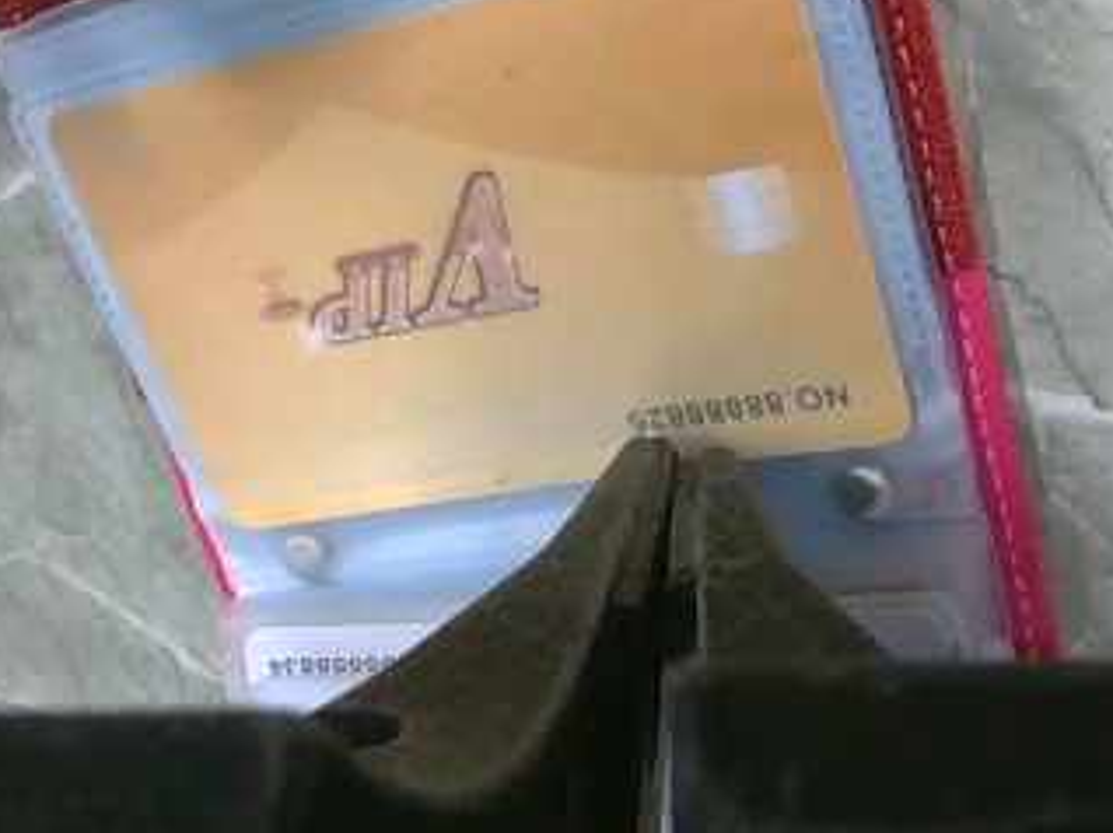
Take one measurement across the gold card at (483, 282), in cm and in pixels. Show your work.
Actual span ≈ 5.2 cm
Edge pixels: (413, 14), (536, 485)
Span in the image = √((536 - 413)² + (485 - 14)²) = 487 px
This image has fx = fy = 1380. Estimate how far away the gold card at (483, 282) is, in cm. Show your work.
Depth = focal length · actual span / span in the image = 1380 · 5.2 / 487 = 14.7 cm
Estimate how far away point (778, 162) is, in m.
0.13
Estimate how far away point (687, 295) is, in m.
0.14
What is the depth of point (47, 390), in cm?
18.0
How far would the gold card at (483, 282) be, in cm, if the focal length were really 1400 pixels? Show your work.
Depth = focal length · actual span / span in the image = 1400 · 5.2 / 487 = 14.9 cm
